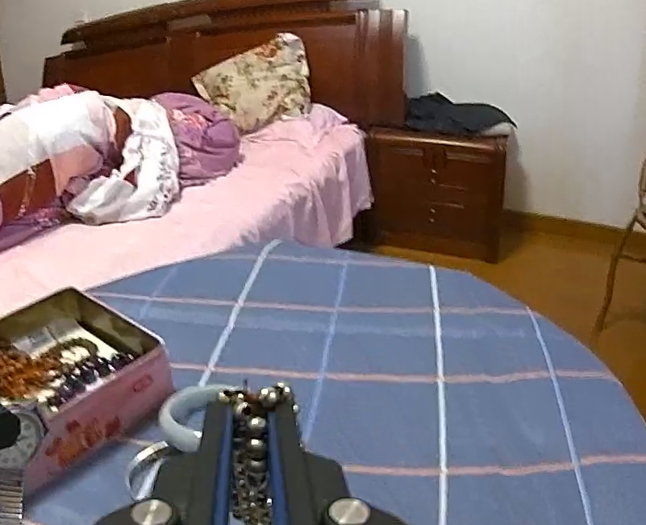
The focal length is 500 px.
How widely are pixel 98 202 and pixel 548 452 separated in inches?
42.43

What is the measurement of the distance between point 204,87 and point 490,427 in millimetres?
1910

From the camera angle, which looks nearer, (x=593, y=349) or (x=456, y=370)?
(x=456, y=370)

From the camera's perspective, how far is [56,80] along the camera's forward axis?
2361mm

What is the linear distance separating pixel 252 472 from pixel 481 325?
1.125ft

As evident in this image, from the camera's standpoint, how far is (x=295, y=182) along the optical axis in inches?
52.56

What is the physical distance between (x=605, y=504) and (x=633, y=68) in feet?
6.712

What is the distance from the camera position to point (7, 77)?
2.709 meters

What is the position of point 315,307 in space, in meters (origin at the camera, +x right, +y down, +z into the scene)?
(-0.006, 0.041, 0.450)

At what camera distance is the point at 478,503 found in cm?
25.7

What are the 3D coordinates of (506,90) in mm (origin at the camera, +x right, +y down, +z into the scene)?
(786, -716, 1894)

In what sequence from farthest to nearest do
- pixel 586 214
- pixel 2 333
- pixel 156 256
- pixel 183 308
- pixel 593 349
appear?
pixel 586 214 → pixel 593 349 → pixel 156 256 → pixel 183 308 → pixel 2 333

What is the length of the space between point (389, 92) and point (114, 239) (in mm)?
1249

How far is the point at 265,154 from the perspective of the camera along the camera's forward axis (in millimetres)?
1589

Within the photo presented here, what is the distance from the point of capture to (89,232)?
1043 mm

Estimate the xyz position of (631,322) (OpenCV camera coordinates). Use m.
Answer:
(1.061, 0.180, 1.441)

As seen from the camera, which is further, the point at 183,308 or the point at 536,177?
the point at 536,177

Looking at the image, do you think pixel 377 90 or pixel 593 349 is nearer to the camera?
pixel 593 349

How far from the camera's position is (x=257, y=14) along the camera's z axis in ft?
6.386

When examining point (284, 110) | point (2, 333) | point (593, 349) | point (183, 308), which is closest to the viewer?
point (2, 333)

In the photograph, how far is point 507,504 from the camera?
25.2cm

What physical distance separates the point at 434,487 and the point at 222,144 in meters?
1.274

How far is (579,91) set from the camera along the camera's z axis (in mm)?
1782
